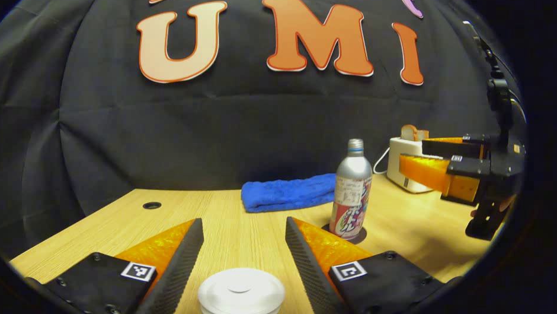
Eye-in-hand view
How far back from the lens is the spot at column 291, row 103? -> about 21.2 inches
How far are the spot at column 291, row 103 and the blue towel at column 287, row 193 from each other? -> about 11.5 inches
Quick check: how far is the spot at column 90, row 196 from the spot at column 304, row 61? -> about 35.9 inches
Is the blue towel at column 287, row 193 nearer than 9 inches to the camera or not? -> no
camera to the spot at column 321, row 222 distance pls -> about 15.6 inches
Any idea how far the spot at column 246, row 53 is from the spot at column 357, row 46? -> about 14.3 inches
